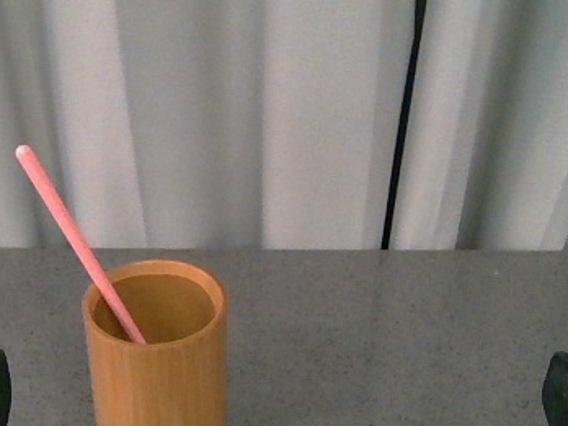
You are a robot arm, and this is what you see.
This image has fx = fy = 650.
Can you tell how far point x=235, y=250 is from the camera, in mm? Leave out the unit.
646
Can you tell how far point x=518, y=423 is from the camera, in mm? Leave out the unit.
467
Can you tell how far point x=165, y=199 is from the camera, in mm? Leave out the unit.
623
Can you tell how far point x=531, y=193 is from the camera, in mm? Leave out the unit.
649
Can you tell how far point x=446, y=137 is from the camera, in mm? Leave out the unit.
600
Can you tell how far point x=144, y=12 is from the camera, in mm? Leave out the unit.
523
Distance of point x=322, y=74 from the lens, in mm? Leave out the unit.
564
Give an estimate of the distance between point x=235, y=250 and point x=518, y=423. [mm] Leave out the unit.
297
